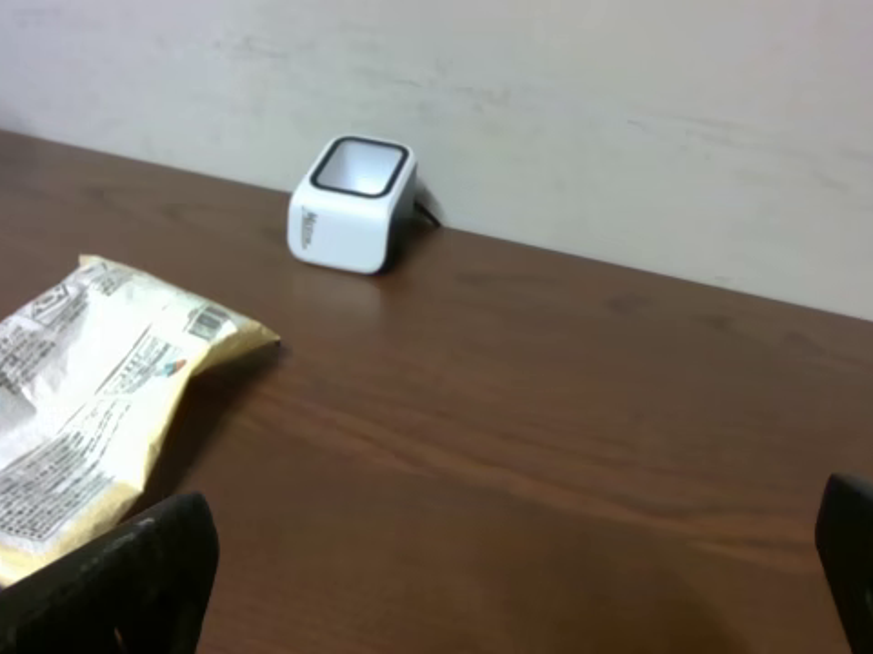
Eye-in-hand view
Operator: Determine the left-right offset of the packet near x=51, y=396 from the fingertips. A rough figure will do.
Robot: 0.22 meters left.
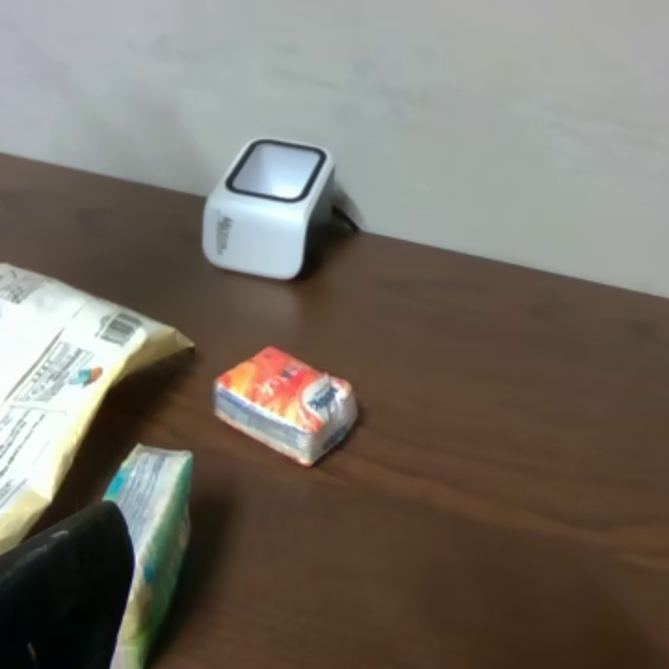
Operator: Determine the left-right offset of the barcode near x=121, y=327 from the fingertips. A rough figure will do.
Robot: 0.18 meters left.
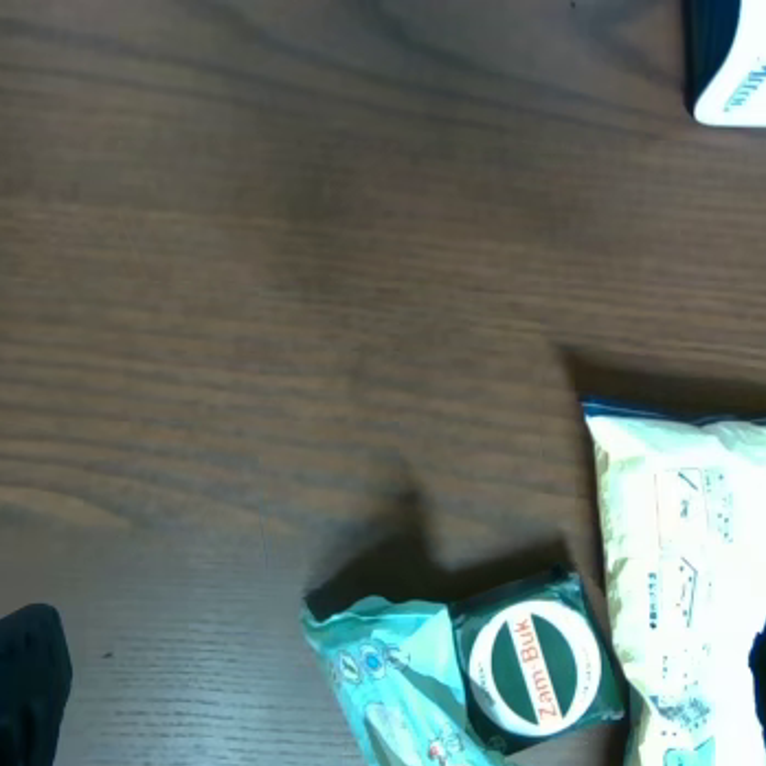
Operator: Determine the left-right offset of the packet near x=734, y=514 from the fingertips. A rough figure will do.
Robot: 0.13 meters right.
